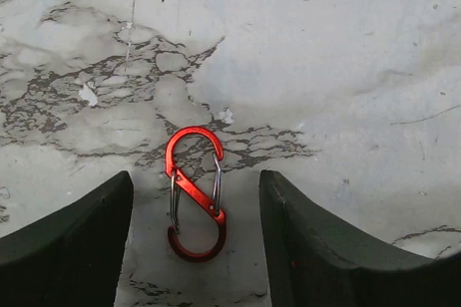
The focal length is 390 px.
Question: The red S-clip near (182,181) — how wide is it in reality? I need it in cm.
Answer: 1.9

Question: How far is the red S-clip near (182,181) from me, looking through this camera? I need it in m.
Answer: 0.152

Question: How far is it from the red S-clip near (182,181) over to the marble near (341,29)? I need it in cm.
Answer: 8.9

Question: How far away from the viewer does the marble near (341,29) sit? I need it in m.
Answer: 0.158

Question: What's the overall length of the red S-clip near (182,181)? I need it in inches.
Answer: 2.0

